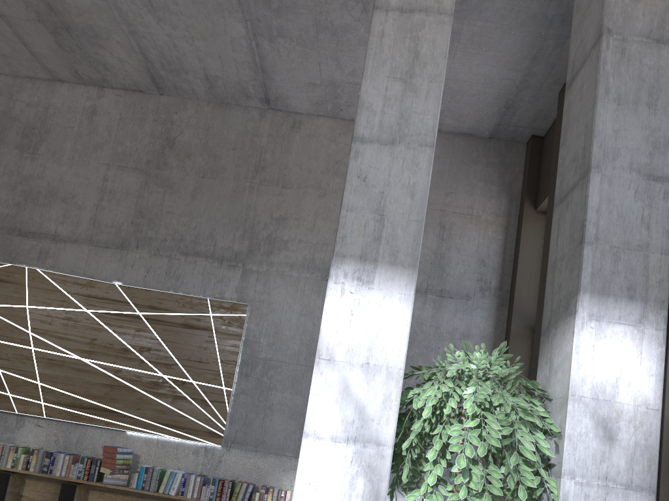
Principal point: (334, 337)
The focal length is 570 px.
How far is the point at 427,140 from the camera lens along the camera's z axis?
2.77 m

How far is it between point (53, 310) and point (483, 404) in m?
5.04

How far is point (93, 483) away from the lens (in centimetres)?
559

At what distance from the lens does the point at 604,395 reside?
8.34 ft

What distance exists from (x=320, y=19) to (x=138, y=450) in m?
4.48

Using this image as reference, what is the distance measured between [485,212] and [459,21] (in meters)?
2.07

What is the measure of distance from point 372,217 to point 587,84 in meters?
1.36

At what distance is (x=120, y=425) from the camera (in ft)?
19.4

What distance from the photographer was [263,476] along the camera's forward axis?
5.85 m

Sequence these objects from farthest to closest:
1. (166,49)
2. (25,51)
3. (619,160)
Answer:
(25,51) → (166,49) → (619,160)

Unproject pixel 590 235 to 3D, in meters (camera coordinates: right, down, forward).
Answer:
(1.19, -0.47, 2.67)

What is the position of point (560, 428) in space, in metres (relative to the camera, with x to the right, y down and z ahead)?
(1.02, 0.42, 2.60)

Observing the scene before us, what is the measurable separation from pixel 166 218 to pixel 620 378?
5.15 meters

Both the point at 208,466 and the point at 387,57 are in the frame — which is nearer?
the point at 387,57

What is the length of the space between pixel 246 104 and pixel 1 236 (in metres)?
3.11

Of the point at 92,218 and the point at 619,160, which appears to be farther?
the point at 92,218

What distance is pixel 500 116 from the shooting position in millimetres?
5976

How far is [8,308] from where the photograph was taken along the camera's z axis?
5.90 m

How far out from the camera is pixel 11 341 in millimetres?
5886

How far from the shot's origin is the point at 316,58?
551 cm

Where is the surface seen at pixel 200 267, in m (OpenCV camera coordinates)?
(-1.46, -0.75, 6.24)

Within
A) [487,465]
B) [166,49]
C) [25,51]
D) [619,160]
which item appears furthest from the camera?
[25,51]
